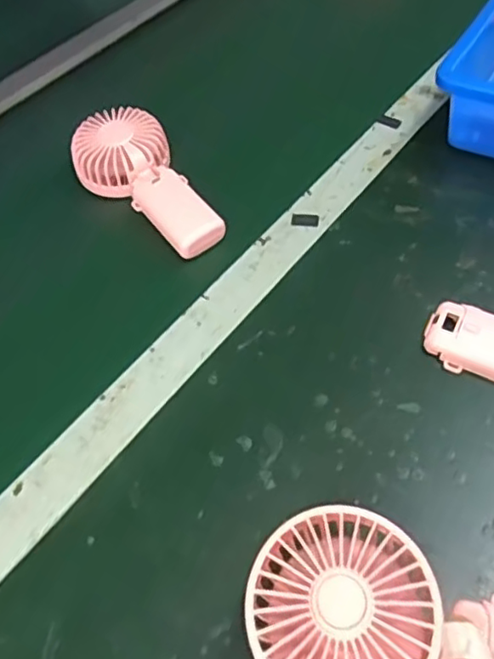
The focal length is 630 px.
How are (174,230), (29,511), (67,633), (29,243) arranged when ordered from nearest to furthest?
(67,633), (29,511), (174,230), (29,243)

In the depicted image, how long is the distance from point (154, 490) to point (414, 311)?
211 millimetres

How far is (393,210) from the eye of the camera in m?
0.50

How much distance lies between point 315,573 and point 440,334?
0.579 ft

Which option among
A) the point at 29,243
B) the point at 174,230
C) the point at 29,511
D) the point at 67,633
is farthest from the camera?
the point at 29,243

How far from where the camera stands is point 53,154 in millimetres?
658

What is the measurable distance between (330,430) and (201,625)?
0.416 feet

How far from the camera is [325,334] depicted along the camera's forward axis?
450 millimetres

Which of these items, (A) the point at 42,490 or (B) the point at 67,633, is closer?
(B) the point at 67,633

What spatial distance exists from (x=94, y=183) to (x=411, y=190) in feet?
0.92

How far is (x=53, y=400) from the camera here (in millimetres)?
632

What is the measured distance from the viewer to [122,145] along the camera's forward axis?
54.6 centimetres

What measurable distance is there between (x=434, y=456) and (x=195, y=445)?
0.476 ft

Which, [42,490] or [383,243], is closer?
[42,490]

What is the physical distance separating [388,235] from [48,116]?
0.45m

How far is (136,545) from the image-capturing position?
38.6 centimetres

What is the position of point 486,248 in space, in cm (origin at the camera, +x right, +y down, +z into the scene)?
(18.1, -6.2, 47.2)

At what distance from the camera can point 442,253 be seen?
0.47m

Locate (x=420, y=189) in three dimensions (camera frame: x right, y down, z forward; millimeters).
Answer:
(143, -116, 509)

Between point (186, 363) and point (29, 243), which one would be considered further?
point (29, 243)

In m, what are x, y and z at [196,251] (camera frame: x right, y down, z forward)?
(-0.041, -0.065, 0.510)

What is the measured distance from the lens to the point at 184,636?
35.8 centimetres

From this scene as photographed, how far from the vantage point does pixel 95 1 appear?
1009mm
